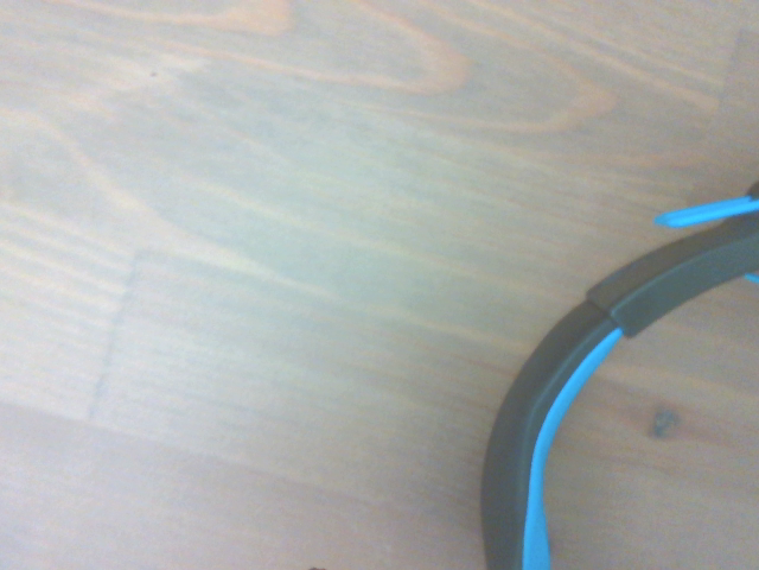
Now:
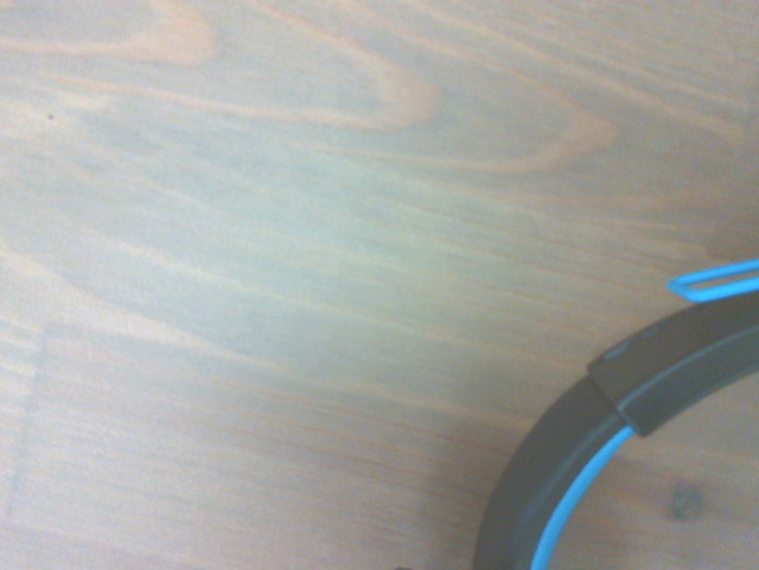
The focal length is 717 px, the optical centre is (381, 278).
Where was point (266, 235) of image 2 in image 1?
[322, 180]
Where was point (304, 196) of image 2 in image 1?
[355, 148]
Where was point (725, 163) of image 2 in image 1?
[704, 131]
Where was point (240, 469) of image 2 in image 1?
[294, 379]
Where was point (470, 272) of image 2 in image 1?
[492, 216]
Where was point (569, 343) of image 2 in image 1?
[573, 279]
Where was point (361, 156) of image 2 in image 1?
[403, 116]
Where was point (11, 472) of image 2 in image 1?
[98, 376]
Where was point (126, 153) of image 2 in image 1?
[207, 108]
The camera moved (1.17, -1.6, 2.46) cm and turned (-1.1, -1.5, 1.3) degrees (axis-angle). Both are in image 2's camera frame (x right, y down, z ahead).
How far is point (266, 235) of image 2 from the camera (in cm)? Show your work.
In image 1: (322, 180)
Lens distortion: small
Corrected for the turn = (322, 180) rotated by (1.1, 1.5, -1.3) degrees = (338, 167)
Disparity in x = 338 - 266 = 72 px
Pixels from centre = 338 - 381 = -43 px
Depth = (focal length * move right - pixels from centre * move ahead) / disparity = (717 * 1.17 - (-43) * 2.46) / 72 = (838.89 - (-105.78)) / 72 = 944.67 / 72 = 13.1 cm
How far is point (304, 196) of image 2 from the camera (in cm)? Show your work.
In image 1: (355, 148)
Lens distortion: small
Corrected for the turn = (355, 148) rotated by (1.1, 1.5, -1.3) degrees = (371, 134)
Disparity in x = 371 - 304 = 67 px
Pixels from centre = 371 - 381 = -10 px
Depth = (focal length * move right - pixels from centre * move ahead) / disparity = (717 * 1.17 - (-10) * 2.46) / 67 = (838.89 - (-24.6)) / 67 = 863.49 / 67 = 12.9 cm
